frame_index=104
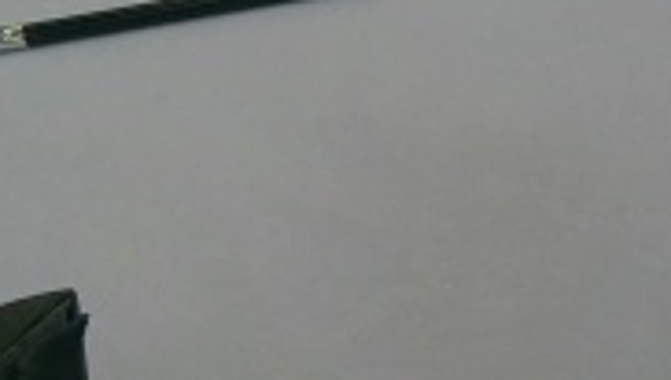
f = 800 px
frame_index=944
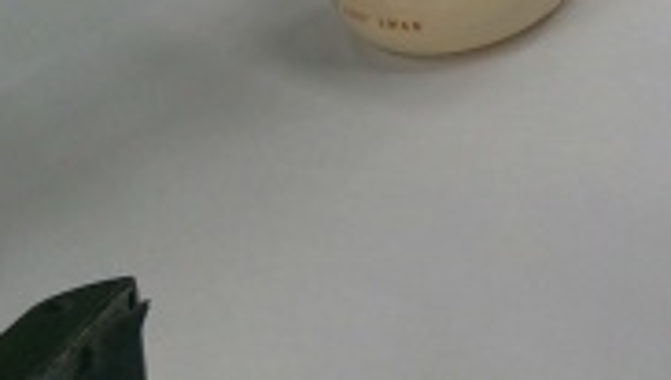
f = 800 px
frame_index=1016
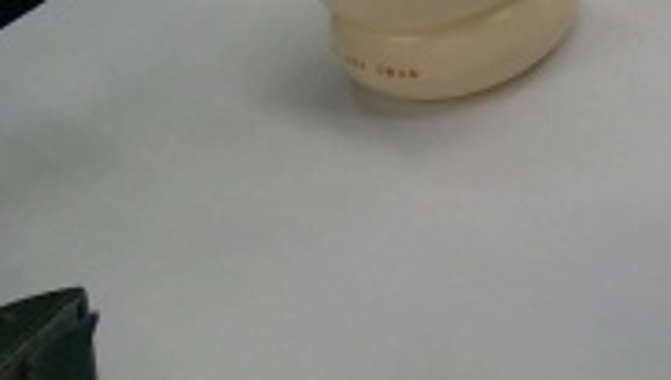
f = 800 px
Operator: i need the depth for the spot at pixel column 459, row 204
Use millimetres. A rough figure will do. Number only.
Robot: 274
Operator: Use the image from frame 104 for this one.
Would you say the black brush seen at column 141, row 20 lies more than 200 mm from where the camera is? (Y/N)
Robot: Y.
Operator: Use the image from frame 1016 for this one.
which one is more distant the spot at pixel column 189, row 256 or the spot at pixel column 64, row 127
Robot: spot at pixel column 64, row 127
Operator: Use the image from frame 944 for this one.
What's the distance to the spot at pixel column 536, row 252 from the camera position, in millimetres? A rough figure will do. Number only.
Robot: 227
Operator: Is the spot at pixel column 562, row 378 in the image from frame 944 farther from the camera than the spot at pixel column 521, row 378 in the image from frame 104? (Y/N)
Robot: Y.
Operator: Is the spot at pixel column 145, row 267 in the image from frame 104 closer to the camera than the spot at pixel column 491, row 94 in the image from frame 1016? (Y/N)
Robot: Y.
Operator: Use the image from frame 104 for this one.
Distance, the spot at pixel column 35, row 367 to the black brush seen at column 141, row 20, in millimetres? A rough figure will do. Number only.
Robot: 178
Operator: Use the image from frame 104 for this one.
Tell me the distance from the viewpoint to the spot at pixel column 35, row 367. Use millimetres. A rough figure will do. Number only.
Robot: 79
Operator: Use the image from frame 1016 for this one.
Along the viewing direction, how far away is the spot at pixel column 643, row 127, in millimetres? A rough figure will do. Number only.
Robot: 273
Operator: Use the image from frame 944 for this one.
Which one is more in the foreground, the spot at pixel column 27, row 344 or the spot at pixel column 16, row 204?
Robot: spot at pixel column 27, row 344
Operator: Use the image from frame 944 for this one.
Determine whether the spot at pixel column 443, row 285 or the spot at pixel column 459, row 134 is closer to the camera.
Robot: spot at pixel column 443, row 285
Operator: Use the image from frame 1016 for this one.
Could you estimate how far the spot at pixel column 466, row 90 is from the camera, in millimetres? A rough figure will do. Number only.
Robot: 309
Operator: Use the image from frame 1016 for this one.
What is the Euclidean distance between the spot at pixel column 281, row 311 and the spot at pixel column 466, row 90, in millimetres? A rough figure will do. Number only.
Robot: 112
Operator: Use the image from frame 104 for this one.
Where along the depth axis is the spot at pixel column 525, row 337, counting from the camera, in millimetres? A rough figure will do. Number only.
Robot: 166
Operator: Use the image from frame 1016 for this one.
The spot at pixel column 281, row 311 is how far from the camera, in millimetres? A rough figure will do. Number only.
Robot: 263
